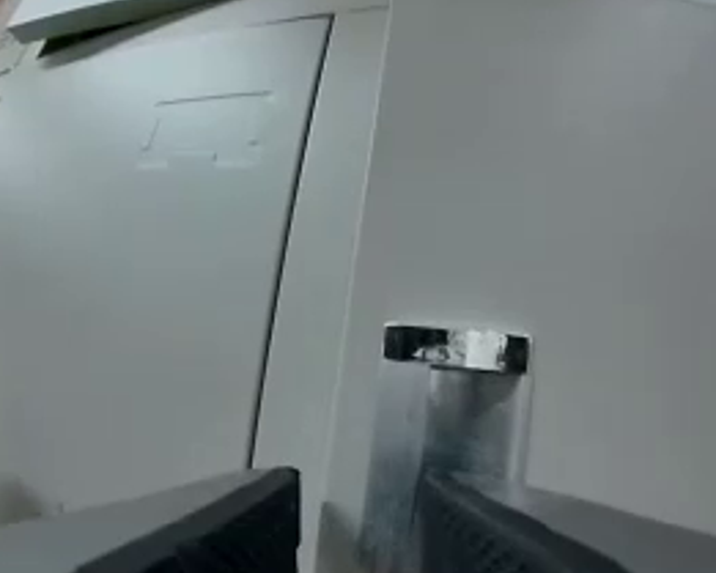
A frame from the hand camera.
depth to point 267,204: 6 inches
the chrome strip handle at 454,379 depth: 5 inches
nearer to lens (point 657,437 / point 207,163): point 657,437
